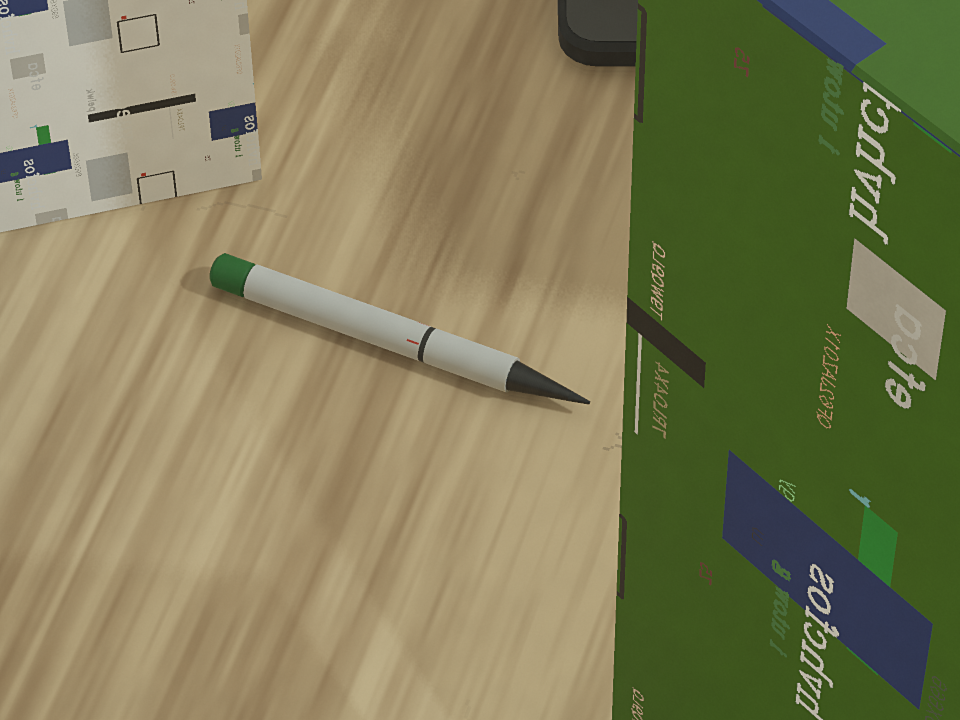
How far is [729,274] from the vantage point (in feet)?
1.670

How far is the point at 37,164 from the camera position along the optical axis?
80.2cm

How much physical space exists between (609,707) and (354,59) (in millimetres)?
197

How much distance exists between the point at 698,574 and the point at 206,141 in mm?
274

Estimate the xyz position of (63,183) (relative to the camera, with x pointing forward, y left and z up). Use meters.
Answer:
(0.809, 0.096, 0.041)

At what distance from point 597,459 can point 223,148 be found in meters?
0.118

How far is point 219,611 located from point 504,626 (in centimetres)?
6.1

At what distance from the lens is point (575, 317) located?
0.800m

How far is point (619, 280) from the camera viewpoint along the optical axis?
806 mm

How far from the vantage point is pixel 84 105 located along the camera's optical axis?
2.597ft

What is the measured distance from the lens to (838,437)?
0.510m

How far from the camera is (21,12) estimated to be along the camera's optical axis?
30.11 inches

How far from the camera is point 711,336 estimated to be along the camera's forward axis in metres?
0.523

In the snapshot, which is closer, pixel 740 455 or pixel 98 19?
pixel 740 455

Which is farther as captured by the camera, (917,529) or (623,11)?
(623,11)

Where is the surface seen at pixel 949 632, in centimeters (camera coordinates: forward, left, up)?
(51.5, -6.9, -4.0)

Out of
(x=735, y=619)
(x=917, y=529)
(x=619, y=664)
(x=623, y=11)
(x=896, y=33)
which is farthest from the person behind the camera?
(x=623, y=11)

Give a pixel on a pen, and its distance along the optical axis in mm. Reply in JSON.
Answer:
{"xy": [383, 328], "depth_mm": 788}
